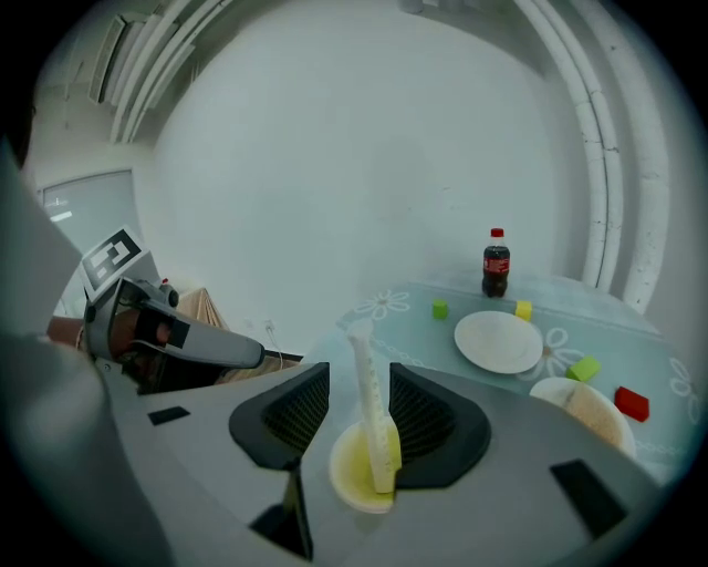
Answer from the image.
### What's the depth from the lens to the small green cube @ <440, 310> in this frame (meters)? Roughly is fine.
About 0.33 meters.

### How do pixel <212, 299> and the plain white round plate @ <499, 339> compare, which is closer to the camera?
I'd say the plain white round plate @ <499, 339>.

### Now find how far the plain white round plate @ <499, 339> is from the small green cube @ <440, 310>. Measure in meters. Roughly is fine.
0.13 meters or so.

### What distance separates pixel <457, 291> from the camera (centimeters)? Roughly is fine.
About 41 centimeters from the camera.

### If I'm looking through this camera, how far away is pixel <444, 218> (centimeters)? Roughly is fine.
It's roughly 59 centimeters from the lens.

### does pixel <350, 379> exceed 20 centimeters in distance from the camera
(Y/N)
Y

